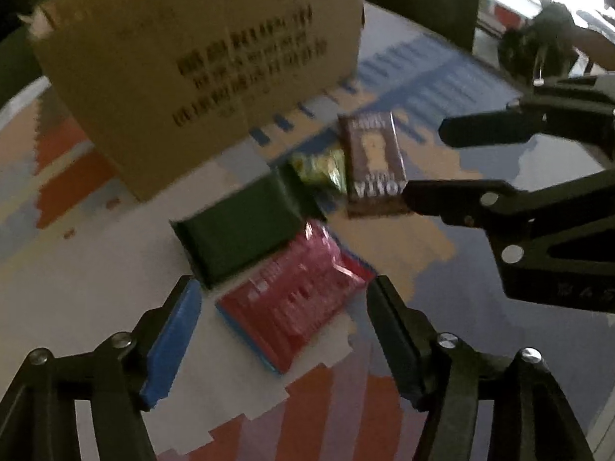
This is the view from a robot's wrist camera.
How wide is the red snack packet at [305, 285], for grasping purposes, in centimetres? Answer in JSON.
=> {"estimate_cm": 4.7}
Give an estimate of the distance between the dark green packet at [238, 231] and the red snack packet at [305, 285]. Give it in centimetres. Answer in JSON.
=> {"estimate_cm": 5.4}
